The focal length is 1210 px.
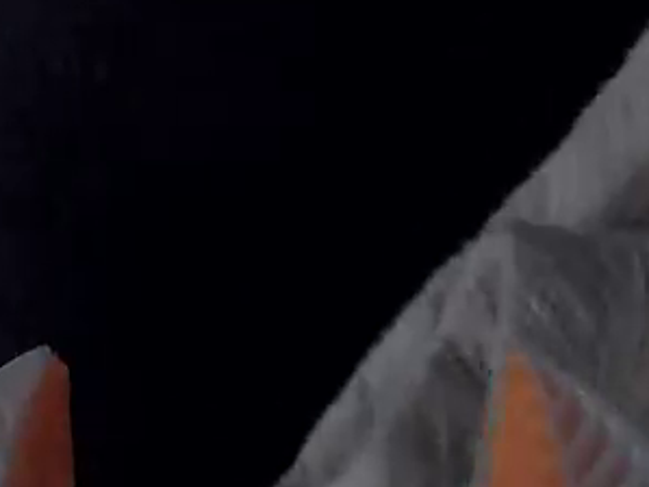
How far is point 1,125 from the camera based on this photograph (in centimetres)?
29.4

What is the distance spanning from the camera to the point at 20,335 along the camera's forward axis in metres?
0.28

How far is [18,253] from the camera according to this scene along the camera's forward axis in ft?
0.92

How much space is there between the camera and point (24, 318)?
0.28 meters

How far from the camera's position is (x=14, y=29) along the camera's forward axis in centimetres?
29.8
